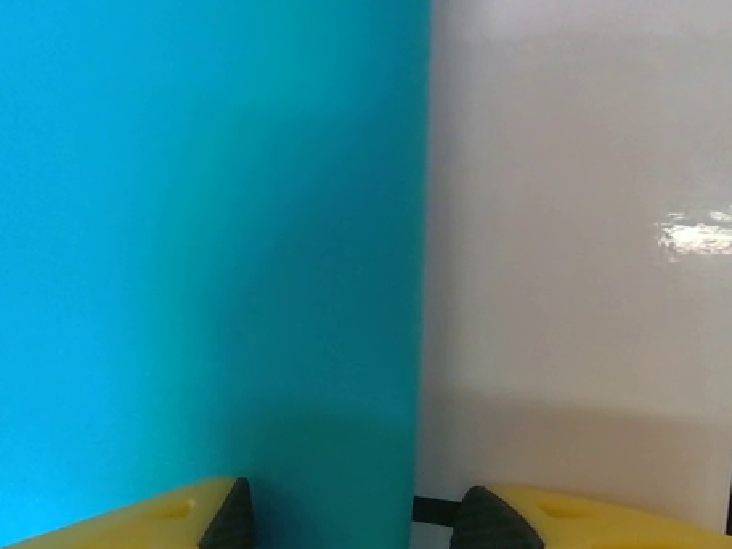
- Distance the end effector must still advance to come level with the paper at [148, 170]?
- 0.014m.
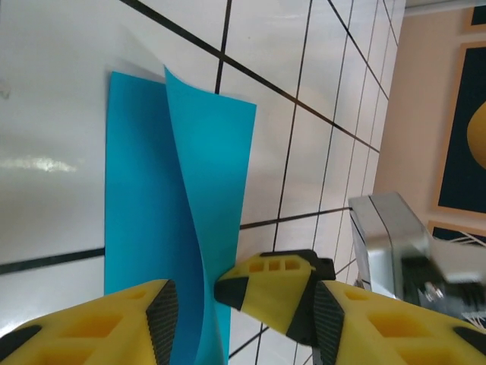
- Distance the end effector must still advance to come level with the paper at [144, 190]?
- 0.051m.
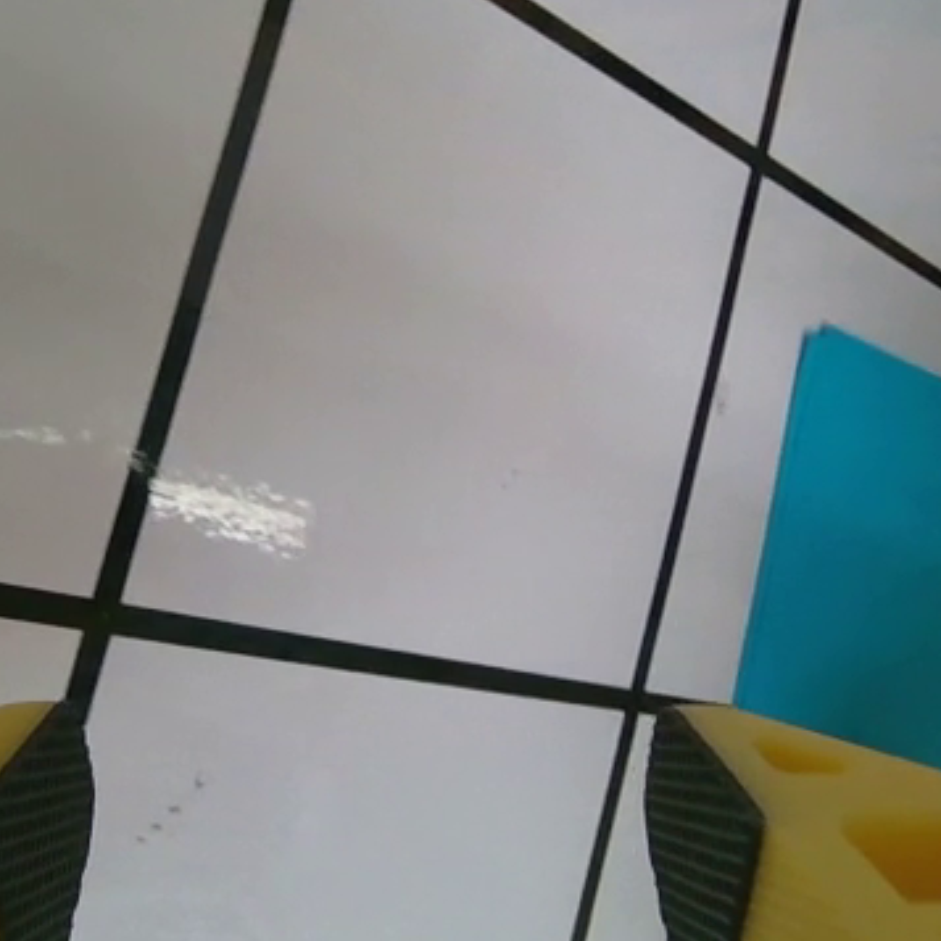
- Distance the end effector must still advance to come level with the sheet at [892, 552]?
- 0.114m.
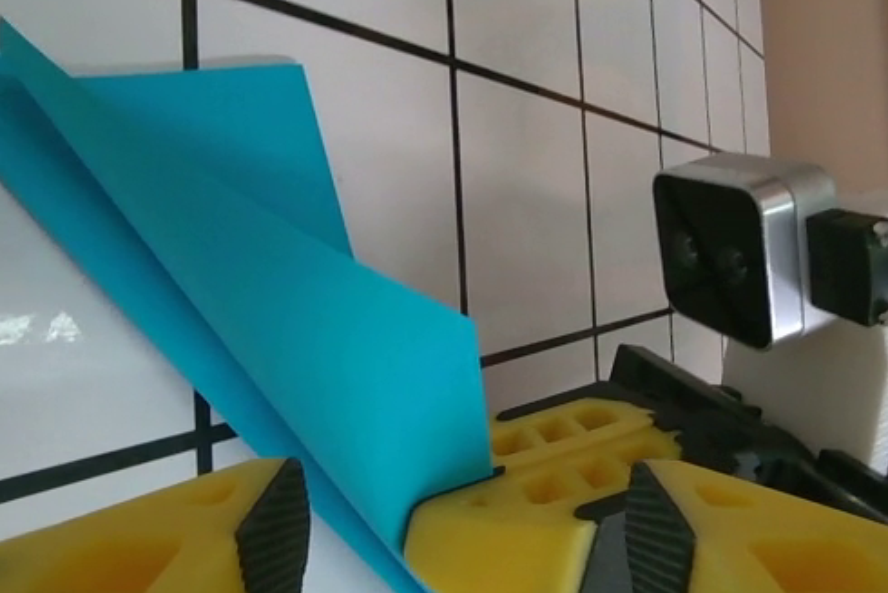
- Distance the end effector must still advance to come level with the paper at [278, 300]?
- 0.046m.
